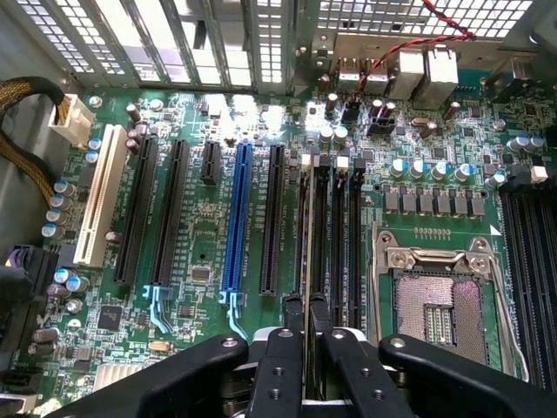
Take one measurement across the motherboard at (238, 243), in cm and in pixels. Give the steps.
Physical span ~ 26.6 cm
Opposite edges: (56, 253), (505, 230)
Apparent span = sqrt((505 - 56)**2 + (253 - 230)**2) = 450 px
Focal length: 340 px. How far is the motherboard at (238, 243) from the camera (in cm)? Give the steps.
Distance = focal length * physical span / apparent span = 340 * 26.6 / 450 = 20.1 cm
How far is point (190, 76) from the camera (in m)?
0.220
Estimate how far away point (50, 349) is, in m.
0.184
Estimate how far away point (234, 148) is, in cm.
22.0
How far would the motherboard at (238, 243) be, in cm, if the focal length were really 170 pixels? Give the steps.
Distance = focal length * physical span / apparent span = 170 * 26.6 / 450 = 10.0 cm
